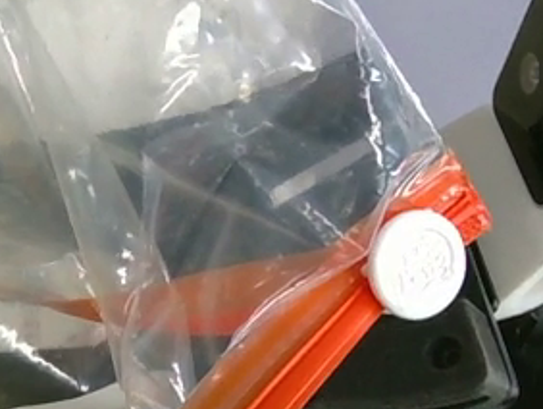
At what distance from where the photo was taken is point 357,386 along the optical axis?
16.6cm

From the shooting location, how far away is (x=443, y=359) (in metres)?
0.168

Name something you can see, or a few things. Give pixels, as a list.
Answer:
- white slider (418, 263)

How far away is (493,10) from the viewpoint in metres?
0.745

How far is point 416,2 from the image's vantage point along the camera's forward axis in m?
0.763

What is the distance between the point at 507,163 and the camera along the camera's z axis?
210 millimetres

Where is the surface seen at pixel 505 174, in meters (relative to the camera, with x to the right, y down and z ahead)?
(0.063, -0.007, 0.210)

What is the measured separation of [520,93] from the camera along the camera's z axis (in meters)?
0.203

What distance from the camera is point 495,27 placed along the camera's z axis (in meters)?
0.747

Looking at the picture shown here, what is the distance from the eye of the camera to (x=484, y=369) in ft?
0.524
